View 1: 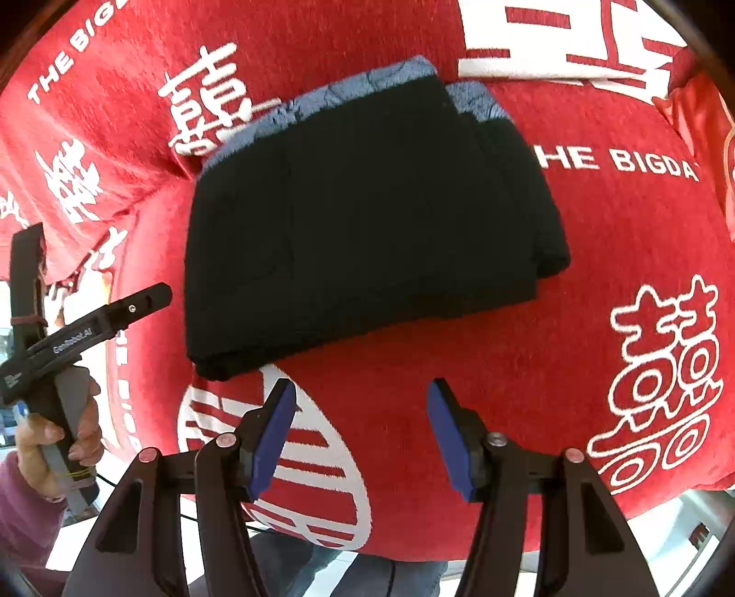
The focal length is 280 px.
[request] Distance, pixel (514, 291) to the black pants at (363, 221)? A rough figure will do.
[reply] It comes to 0.10 metres.
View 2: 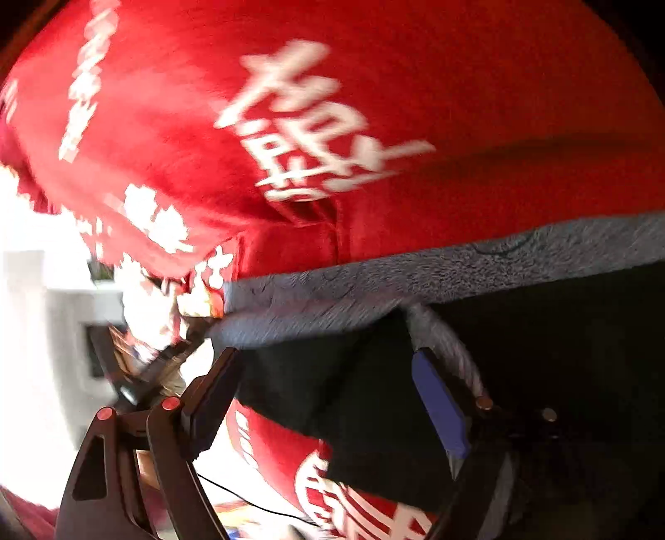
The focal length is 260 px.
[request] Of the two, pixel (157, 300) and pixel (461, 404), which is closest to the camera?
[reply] It looks like pixel (461, 404) is nearer.
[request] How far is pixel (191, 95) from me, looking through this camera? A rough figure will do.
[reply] Somewhere near 0.12 metres.
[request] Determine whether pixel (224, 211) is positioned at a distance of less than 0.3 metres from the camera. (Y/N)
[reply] Y
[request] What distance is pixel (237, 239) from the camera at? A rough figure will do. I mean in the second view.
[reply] It's 0.32 metres away.
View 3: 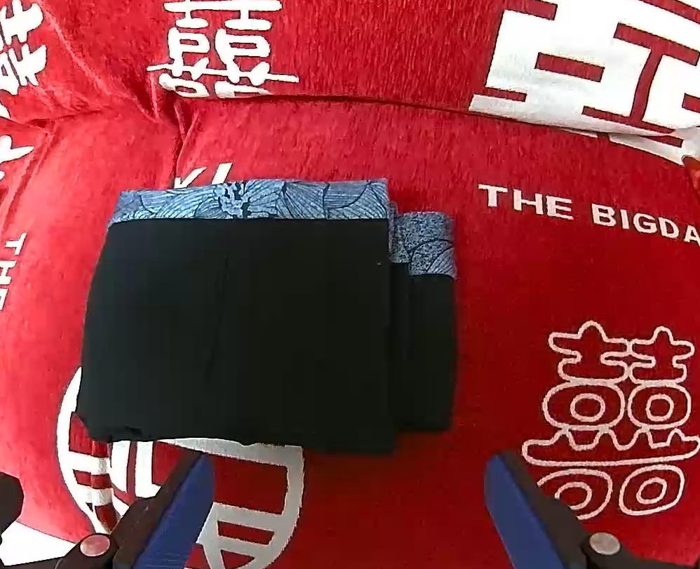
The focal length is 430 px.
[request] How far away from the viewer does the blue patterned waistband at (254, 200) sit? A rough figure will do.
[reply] Estimated at 0.33 metres.
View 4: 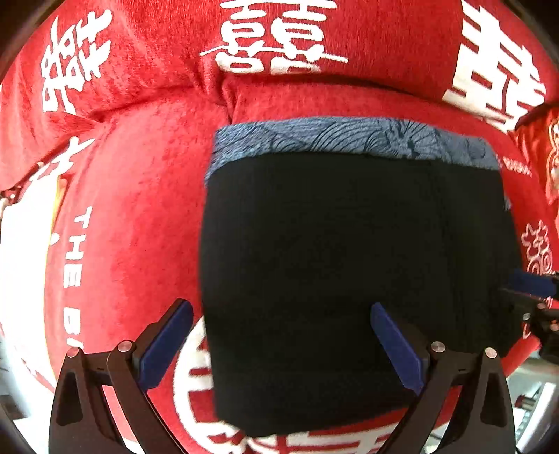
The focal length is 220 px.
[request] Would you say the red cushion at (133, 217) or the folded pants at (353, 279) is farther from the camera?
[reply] I'd go with the red cushion.
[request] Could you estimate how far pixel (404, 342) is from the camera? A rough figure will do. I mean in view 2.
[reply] Maybe 0.17 metres.
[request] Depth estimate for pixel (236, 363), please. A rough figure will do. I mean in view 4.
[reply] Around 0.10 metres.
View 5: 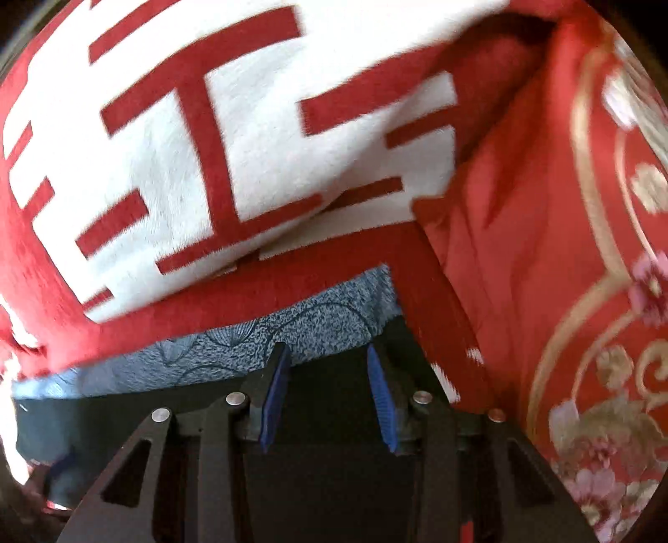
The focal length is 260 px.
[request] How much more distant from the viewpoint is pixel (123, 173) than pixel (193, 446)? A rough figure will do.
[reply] Something like 0.03 metres.
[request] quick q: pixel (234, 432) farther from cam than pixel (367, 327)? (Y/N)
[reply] N
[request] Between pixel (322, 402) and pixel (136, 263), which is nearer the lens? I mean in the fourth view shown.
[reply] That's pixel (322, 402).
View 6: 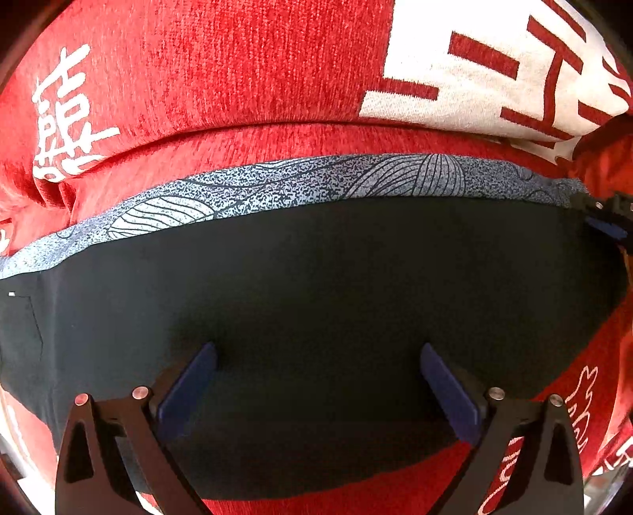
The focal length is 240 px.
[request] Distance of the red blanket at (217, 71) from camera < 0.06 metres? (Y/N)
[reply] N
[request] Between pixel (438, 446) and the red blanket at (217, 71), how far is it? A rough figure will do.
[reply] Somewhere around 0.24 metres.
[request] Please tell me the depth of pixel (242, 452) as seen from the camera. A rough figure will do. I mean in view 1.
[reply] Maybe 0.07 metres.
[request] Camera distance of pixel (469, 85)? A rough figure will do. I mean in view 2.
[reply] Roughly 0.08 metres.
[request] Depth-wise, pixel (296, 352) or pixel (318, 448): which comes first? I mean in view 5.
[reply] Pixel (318, 448) is closer to the camera.
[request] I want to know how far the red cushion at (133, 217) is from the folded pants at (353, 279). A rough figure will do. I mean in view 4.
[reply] Approximately 0.22 metres.
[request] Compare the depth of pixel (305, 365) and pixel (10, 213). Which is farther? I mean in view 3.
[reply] Pixel (10, 213), I'd say.
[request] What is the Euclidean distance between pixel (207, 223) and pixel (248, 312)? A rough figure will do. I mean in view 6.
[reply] Looks like 0.06 metres.
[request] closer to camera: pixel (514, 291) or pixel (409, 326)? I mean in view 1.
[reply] Going with pixel (514, 291).
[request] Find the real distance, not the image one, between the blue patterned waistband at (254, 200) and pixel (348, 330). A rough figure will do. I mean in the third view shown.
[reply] Straight line: 0.13 metres.
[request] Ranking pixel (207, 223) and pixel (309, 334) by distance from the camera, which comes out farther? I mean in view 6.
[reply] The farther one is pixel (207, 223).
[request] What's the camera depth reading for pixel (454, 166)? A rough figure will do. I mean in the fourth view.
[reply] The camera is 0.11 metres from pixel (454, 166).
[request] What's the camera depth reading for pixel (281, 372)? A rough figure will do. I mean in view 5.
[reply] 0.10 metres.
